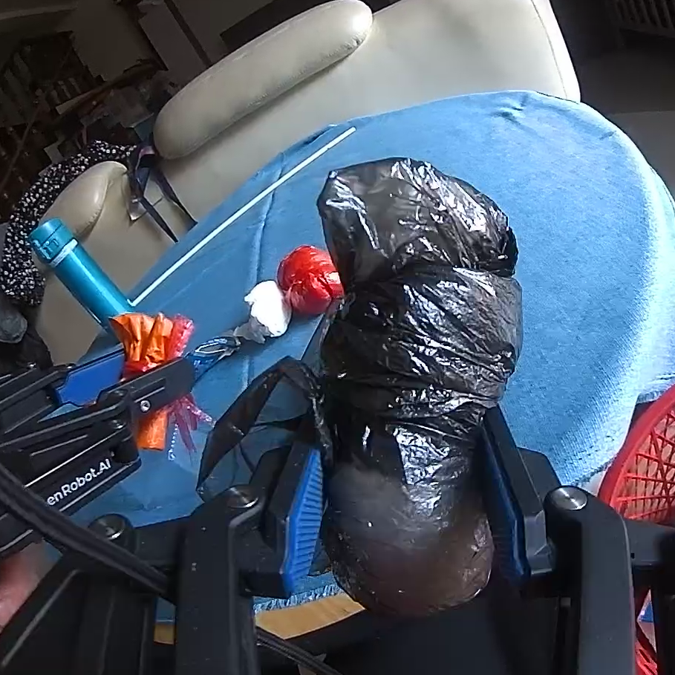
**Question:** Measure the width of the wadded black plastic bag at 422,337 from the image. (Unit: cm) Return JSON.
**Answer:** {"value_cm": 4.2}

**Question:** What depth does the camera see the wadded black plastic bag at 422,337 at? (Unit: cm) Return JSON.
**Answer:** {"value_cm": 9.6}

